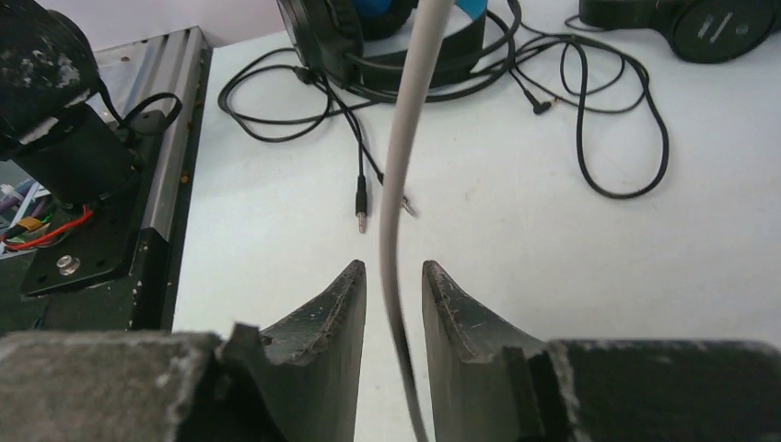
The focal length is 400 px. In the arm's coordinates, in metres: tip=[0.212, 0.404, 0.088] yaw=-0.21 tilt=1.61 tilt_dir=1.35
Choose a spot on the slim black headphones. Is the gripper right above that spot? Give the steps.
Slim black headphones: at (329, 31)
Where the gripper would land: (415, 356)
Offset right in the picture: about -0.055 m
Offset up in the picture: about 0.255 m
Picture right, in the arm's axes = (cos(yaw), sin(yaw)) = (cos(-0.21), sin(-0.21)) = (0.978, -0.208)
Picture up, in the arm's axes = (-sin(yaw), cos(yaw)) = (0.208, 0.978)
Move = offset right * picture right + offset up * picture up = -0.055 * (0.978, -0.208) + 0.255 * (0.208, 0.978) = (-0.001, 0.261) m
Goal = tip + move = (0.212, 0.404) + (-0.001, 0.261) = (0.211, 0.665) m
Distance to move = sqrt((-0.001)^2 + 0.261^2) = 0.261 m
Lined up (within 0.02 m)? 0.261 >= 0.02, so no
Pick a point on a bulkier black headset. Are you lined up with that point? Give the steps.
Bulkier black headset: at (714, 29)
Where the gripper would land: (415, 356)
Offset right in the picture: about 0.247 m
Offset up in the picture: about 0.227 m
Picture right, in the arm's axes = (cos(yaw), sin(yaw)) = (cos(-0.21), sin(-0.21)) = (0.978, -0.208)
Picture up, in the arm's axes = (-sin(yaw), cos(yaw)) = (0.208, 0.978)
Move = offset right * picture right + offset up * picture up = 0.247 * (0.978, -0.208) + 0.227 * (0.208, 0.978) = (0.289, 0.171) m
Goal = tip + move = (0.212, 0.404) + (0.289, 0.171) = (0.501, 0.575) m
Distance to move = sqrt(0.289^2 + 0.171^2) = 0.336 m
Lined up (within 0.02 m)? 0.336 >= 0.02, so no
